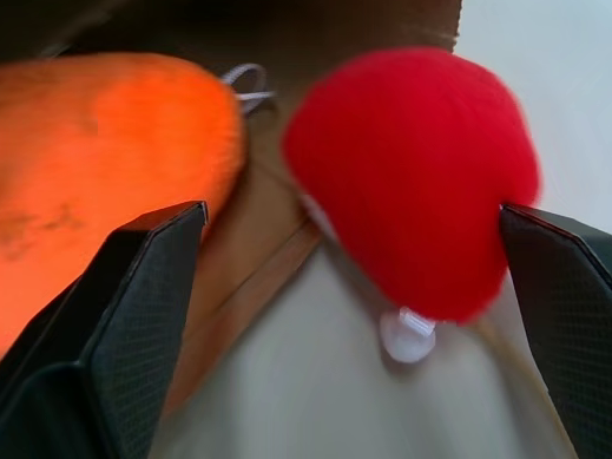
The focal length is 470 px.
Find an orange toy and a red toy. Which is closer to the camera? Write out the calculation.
Orange toy: pixel (68, 146), depth ≈ 12.9 cm
Red toy: pixel (409, 146), depth ≈ 10.0 cm
Comparison: 10.0 < 12.9
Closer to the camera: red toy
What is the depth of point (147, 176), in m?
0.125
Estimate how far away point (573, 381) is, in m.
0.072
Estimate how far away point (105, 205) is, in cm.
12.0
